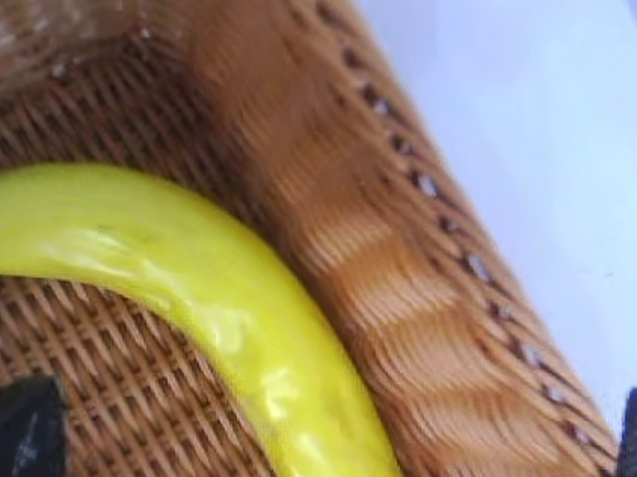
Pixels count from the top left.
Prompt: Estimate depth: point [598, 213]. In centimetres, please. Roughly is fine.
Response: 28 centimetres

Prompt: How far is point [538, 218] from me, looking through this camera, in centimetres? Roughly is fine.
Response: 28 centimetres

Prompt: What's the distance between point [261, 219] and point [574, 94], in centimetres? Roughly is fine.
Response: 13 centimetres

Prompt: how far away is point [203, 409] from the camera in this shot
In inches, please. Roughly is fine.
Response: 9 inches

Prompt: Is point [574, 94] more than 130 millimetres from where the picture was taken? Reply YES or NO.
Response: YES

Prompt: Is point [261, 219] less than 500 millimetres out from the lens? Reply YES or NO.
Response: YES

